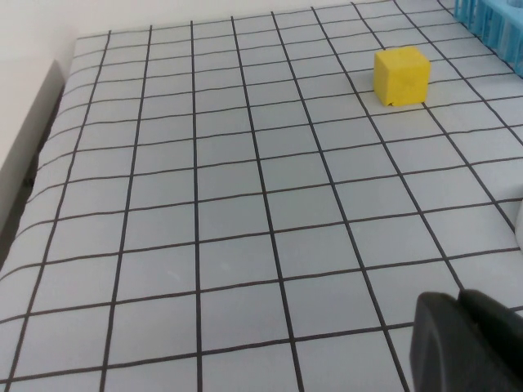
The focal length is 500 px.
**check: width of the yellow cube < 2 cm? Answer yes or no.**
No

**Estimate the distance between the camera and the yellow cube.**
42.7 cm

